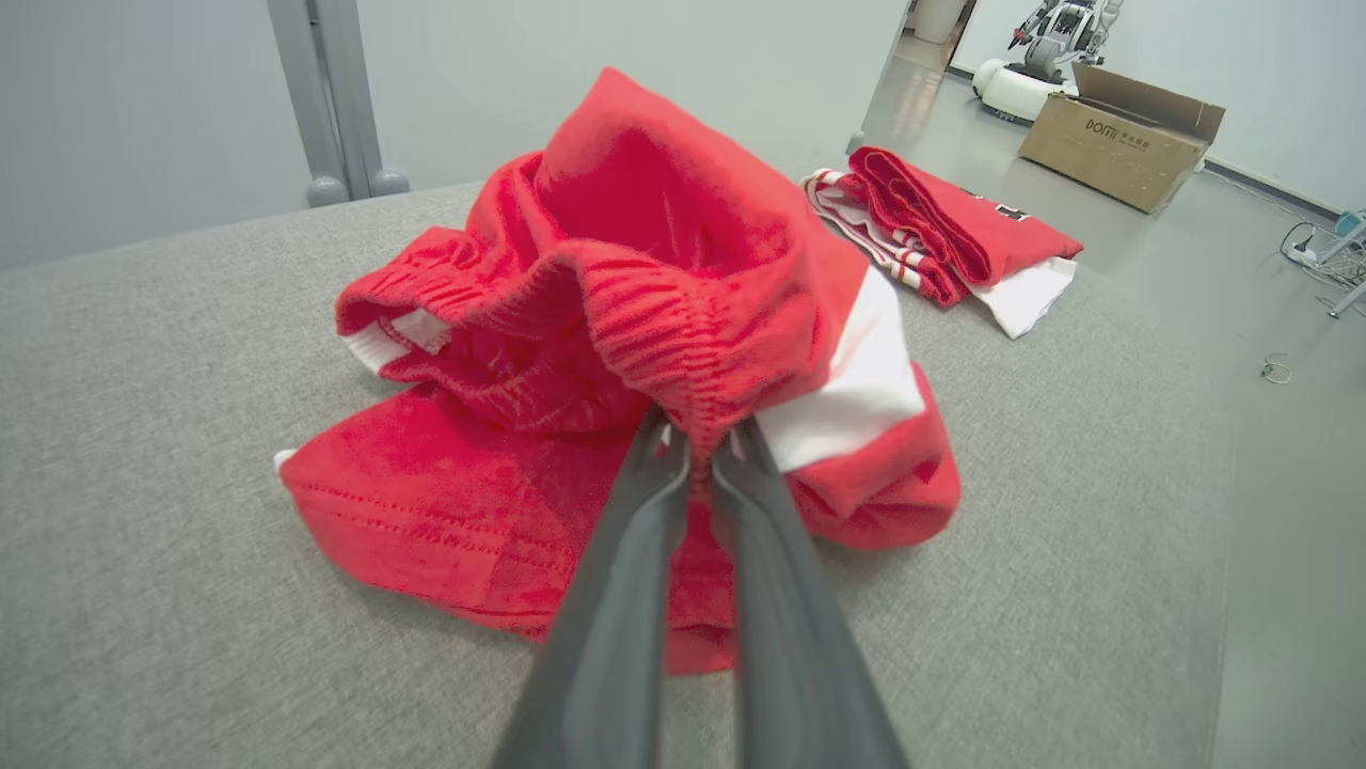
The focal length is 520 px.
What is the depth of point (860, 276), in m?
0.132
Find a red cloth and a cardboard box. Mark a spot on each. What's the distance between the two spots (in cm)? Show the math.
Red cloth: at (984, 238), depth: about 34.0 cm
Cardboard box: at (1122, 137), depth: about 196.8 cm
Offset across the image: about 173.1 cm
Depth offset = 196.8 - 34.0 = 162.8 cm
Straight-line distance = sqrt(offset across the image^2 + depth offset^2) = sqrt(173.1^2 + 162.8^2) = 237.6 cm
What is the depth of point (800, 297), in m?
0.093
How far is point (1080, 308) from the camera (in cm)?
37.7
